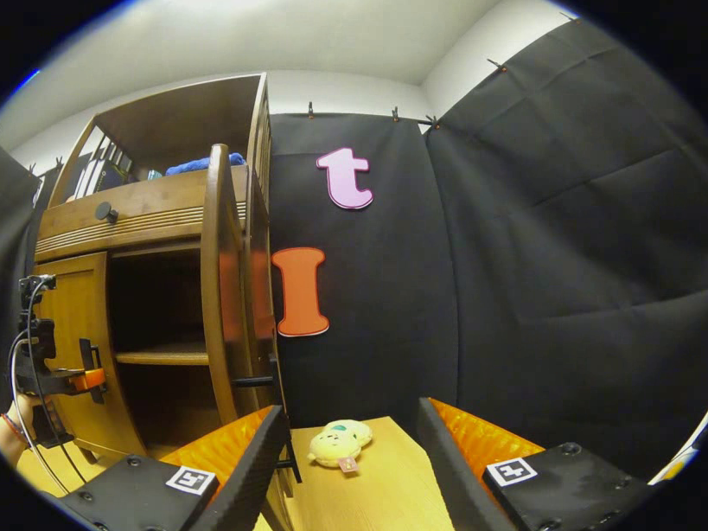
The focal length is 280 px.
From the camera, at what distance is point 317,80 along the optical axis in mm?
2043

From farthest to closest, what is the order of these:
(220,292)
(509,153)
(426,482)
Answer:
(509,153) → (426,482) → (220,292)

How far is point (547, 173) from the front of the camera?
2.127 ft

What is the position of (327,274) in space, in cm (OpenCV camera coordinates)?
(-9.2, 3.5, 95.0)

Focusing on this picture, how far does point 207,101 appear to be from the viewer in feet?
2.119

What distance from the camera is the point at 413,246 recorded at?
103.3cm

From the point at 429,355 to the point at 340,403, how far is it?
1.247ft

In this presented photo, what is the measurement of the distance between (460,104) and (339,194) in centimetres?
78.9

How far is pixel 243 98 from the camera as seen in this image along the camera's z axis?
2.236 ft

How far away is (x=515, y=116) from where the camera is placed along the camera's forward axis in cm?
72.6

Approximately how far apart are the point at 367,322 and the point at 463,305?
1.202 feet

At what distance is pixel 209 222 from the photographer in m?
0.169

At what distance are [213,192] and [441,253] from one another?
976mm

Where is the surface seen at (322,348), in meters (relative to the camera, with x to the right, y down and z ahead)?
(-0.105, 0.318, 0.896)

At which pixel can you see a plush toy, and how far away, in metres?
(341, 444), 0.552 metres

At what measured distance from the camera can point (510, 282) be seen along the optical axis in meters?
0.784

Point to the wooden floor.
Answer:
(359, 515)

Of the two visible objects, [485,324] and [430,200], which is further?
[430,200]

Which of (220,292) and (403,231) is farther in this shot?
(403,231)
